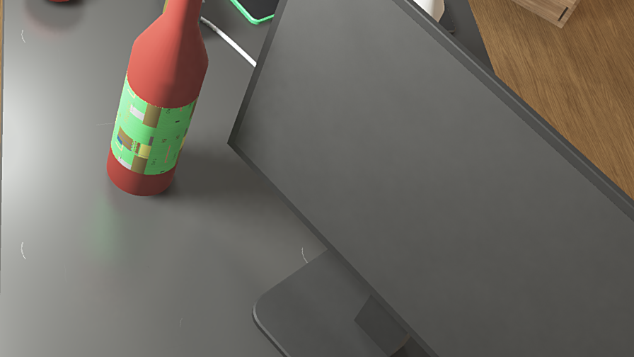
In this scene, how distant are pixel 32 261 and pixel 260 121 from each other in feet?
0.89

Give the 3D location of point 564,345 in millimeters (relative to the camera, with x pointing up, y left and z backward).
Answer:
(-143, -213, -844)

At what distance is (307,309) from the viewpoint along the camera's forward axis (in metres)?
1.05

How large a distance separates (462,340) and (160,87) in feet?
1.24

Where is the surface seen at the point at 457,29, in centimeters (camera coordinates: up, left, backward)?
(21.8, -20.6, -143.7)

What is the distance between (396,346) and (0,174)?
460mm

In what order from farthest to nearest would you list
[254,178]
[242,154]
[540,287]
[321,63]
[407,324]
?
[254,178] → [242,154] → [407,324] → [321,63] → [540,287]

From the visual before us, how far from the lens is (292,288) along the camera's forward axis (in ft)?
3.49

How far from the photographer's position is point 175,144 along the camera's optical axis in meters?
1.03

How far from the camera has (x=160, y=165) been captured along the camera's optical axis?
105.1cm

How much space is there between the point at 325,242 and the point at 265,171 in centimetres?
10.0

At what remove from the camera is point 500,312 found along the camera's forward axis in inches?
34.70

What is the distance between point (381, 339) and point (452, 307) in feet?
0.46

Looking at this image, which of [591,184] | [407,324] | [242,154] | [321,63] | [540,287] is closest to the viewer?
[591,184]

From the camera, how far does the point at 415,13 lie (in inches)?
31.53

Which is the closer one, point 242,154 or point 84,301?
point 84,301

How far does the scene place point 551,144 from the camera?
76.2 cm

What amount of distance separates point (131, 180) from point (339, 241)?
0.24 meters

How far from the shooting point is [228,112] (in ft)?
3.95

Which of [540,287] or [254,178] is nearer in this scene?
[540,287]

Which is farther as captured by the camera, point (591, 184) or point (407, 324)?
point (407, 324)

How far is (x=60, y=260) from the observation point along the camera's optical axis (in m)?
1.01

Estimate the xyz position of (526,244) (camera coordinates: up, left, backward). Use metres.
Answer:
(-0.056, -0.176, -0.824)
